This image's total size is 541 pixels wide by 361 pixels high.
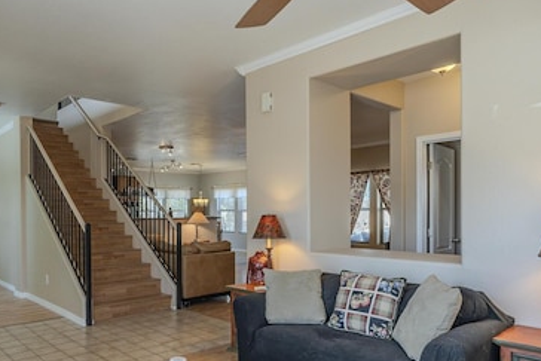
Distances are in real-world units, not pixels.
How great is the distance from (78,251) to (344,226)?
10.7 feet

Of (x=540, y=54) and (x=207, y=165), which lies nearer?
(x=540, y=54)

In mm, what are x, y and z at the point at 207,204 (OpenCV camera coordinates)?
(-2173, 809, 14820)

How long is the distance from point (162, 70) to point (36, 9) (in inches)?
62.0

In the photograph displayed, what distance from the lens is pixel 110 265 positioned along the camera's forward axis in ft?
19.1

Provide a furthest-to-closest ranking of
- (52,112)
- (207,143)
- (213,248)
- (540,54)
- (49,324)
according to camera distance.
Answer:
(207,143) → (52,112) → (213,248) → (49,324) → (540,54)

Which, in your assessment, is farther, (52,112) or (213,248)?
(52,112)

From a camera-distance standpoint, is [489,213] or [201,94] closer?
[489,213]

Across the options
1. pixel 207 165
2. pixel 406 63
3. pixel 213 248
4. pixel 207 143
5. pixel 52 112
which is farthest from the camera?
pixel 207 165

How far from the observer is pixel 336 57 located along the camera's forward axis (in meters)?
3.84

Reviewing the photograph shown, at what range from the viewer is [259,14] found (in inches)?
92.1

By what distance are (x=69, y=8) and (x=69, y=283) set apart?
133 inches

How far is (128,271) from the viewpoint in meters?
5.85

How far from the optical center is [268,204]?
14.1 ft

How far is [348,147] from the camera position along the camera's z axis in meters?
4.42

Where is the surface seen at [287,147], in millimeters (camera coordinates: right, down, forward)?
(130, -290, 4159)

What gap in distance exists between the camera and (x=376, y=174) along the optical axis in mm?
9768

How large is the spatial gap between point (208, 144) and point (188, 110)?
9.94ft

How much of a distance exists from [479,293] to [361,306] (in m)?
0.70

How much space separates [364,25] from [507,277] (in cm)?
203

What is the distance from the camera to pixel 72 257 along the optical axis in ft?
17.2

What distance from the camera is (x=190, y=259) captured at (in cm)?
591

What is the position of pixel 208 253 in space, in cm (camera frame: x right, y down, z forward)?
(-89, 103, 617)
